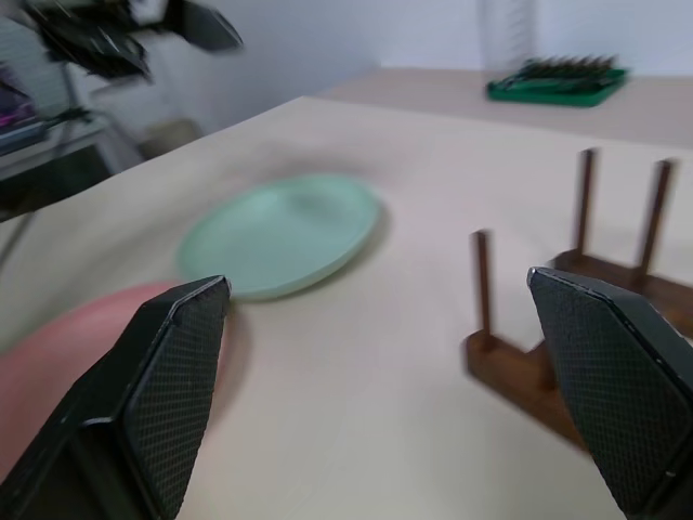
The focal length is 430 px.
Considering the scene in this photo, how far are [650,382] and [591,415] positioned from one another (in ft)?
0.056

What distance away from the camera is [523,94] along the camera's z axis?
571 millimetres

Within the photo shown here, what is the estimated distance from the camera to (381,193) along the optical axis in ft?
1.485

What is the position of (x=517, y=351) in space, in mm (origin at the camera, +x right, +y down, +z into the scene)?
(96, 50, 231)

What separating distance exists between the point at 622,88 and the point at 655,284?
42.8 cm

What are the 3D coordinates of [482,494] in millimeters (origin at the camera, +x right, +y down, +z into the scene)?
(65, 108, 195)

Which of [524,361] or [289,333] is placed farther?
[289,333]

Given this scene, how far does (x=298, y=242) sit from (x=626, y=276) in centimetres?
26.3

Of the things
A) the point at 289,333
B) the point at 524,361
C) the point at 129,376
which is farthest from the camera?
the point at 289,333

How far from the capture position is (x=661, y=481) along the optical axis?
0.062 meters

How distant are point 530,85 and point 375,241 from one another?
363 millimetres

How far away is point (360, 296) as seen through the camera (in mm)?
327

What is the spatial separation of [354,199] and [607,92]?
372mm

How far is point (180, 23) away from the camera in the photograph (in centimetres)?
28.8

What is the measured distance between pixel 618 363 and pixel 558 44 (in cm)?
70.1

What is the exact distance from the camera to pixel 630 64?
0.564m

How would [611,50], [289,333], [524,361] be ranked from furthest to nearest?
1. [611,50]
2. [289,333]
3. [524,361]

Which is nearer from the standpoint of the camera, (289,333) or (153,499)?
(153,499)

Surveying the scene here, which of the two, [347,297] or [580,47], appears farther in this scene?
[580,47]

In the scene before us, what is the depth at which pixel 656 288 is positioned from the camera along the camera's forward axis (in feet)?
0.809

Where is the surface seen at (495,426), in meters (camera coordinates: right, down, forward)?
(0.080, 0.087, 0.221)

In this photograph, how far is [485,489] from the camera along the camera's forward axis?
0.196 metres

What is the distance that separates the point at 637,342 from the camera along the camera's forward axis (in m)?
0.067
